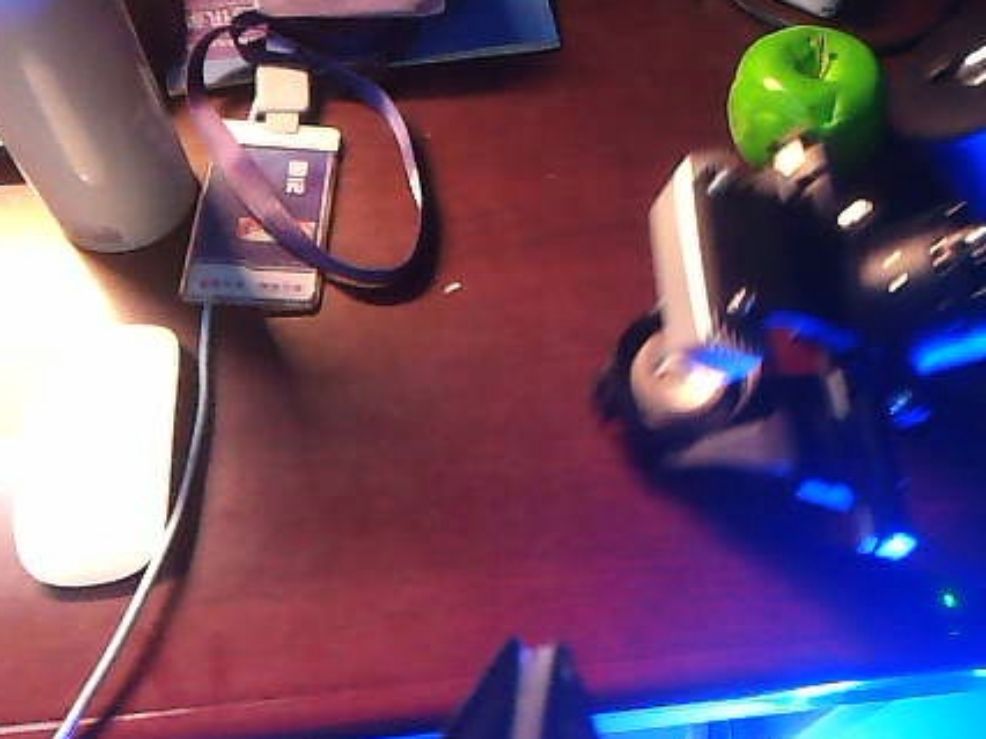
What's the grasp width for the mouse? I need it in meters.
0.070 m
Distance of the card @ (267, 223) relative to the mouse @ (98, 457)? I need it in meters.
0.128 m
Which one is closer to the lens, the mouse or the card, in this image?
the mouse
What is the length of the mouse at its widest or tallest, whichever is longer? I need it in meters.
0.113 m
